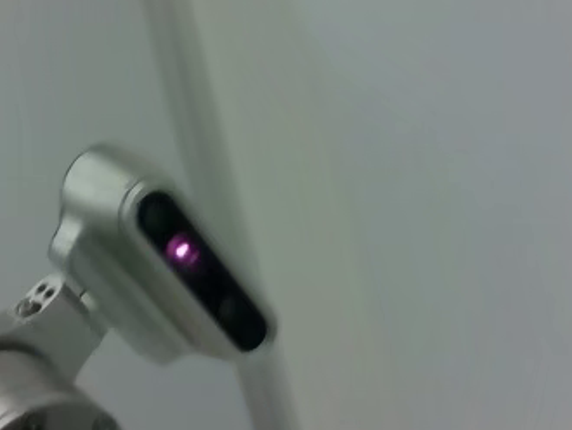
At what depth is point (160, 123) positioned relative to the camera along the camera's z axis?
4.014 feet

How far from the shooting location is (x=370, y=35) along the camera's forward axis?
749 millimetres

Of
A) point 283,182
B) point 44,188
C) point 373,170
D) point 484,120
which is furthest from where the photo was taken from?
point 44,188

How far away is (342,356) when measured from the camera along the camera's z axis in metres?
0.930

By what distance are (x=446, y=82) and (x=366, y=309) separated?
257mm

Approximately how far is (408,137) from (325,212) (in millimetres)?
181

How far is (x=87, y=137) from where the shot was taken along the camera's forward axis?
1.212 meters

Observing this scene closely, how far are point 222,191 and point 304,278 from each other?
0.701ft

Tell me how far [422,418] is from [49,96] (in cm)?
62.5

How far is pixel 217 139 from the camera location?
1.135 metres

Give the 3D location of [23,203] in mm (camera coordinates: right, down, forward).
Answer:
(-301, -13, 1192)

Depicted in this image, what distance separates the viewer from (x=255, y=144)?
1.022 m

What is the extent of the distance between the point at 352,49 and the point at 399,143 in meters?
0.085

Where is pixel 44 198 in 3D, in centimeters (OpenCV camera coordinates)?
(-27.8, -1.9, 119.6)

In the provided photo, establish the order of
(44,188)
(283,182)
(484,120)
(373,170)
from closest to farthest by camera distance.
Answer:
(484,120), (373,170), (283,182), (44,188)

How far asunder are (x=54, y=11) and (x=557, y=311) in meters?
0.801

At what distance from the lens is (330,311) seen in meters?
0.938

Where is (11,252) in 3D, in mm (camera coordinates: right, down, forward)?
(-312, 42, 1180)

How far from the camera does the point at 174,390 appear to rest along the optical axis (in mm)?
1180

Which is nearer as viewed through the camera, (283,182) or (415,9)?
(415,9)

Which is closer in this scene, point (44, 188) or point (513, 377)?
point (513, 377)

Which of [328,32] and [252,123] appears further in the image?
[252,123]

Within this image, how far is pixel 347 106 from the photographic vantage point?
0.812m
